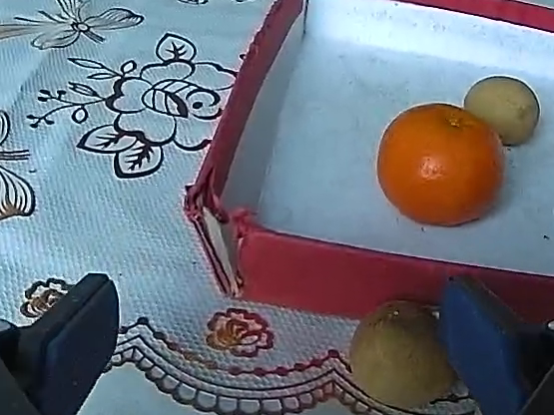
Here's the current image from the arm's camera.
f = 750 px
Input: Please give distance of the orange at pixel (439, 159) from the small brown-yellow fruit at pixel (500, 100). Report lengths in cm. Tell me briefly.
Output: 7.0 cm or so.
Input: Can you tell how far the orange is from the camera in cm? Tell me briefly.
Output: Estimated at 23.4 cm.
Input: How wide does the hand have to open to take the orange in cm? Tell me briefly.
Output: I'd say 4.2 cm.
